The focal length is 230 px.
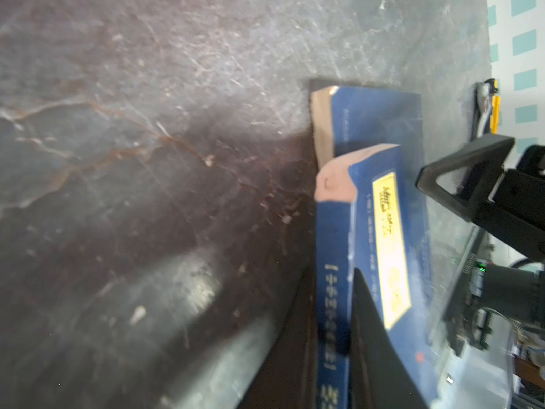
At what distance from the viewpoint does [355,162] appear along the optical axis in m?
0.095

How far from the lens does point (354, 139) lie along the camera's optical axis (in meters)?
0.124

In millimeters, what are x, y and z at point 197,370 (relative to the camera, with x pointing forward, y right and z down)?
(98, -31, 64)

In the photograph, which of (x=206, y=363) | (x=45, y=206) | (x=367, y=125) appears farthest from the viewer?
(x=367, y=125)

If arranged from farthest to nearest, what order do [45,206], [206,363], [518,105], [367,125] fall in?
[518,105] → [367,125] → [206,363] → [45,206]

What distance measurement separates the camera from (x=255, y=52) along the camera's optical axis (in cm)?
11.0

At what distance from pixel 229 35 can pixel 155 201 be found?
0.076m

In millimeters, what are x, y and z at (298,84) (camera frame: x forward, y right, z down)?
(125, 15, -63)

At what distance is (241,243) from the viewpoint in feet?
0.362

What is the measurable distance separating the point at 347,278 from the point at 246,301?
5.7 centimetres

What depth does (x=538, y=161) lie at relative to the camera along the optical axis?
14.9 centimetres

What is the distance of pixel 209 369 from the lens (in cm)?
10.1

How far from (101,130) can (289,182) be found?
0.082m

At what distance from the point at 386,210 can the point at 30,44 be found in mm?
156

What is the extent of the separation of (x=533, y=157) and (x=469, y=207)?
0.049m

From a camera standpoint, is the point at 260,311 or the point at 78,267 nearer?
the point at 78,267

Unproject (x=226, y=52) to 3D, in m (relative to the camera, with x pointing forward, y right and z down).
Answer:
(0.103, -0.021, -0.064)

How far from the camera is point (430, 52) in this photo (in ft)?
0.758

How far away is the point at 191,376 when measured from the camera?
0.315 feet

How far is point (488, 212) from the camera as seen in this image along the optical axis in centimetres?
18.0

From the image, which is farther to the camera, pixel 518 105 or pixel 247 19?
pixel 518 105

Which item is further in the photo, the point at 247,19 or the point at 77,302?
the point at 247,19

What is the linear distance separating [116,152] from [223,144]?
1.58 inches
